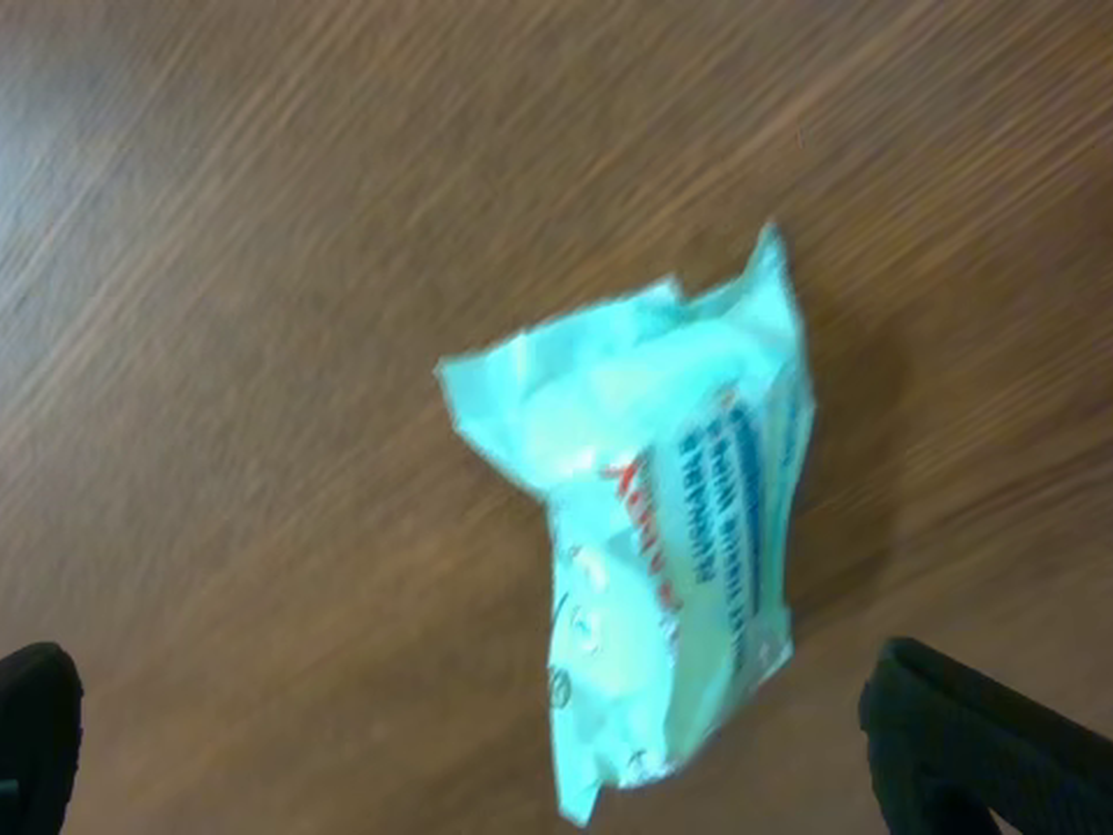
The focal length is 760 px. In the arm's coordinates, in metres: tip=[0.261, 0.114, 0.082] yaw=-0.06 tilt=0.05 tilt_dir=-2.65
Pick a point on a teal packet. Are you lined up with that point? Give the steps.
Teal packet: pixel (634, 409)
Spot straight below the gripper: (507, 490)
Gap right in the image ~ 0.022 m
Gap up in the image ~ 0.012 m
Image right, in the arm's axes = (cos(yaw), sin(yaw)) = (cos(-0.06), sin(-0.06)) = (0.998, -0.060)
Image up, in the arm's axes = (-sin(yaw), cos(yaw)) = (0.060, 0.998)
Move = gap right * image right + gap up * image up = 0.022 * (0.998, -0.060) + 0.012 * (0.060, 0.998) = (0.023, 0.011) m
Target = tip + move = (0.261, 0.114) + (0.023, 0.011) = (0.284, 0.125) m
Distance to move = sqrt(0.023**2 + 0.011**2) = 0.025 m
Lined up (within 0.02 m)? 0.025 >= 0.02, so no
